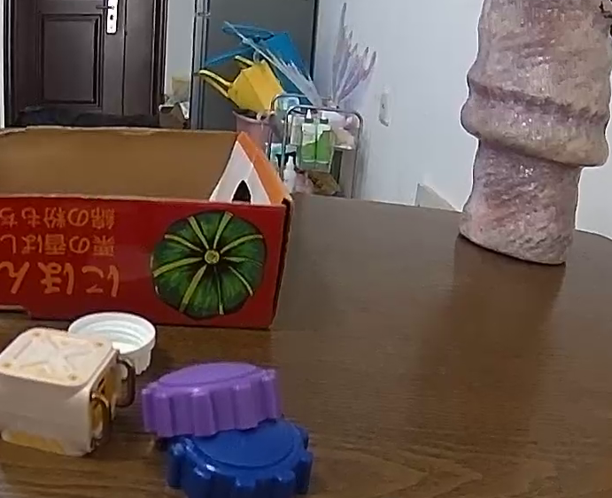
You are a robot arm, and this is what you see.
depth separation the surface at 600,335 to the surface at 320,126: 152.7 centimetres
more distant: the surface at 493,254 or the surface at 465,46: the surface at 465,46
the surface at 320,126 distance from the surface at 465,46: 67.5 centimetres
distance from the surface at 591,262 to the surface at 23,81: 454.9 centimetres
range to the surface at 591,262: 60.1 centimetres
measured depth of the surface at 23,81: 435.2 centimetres
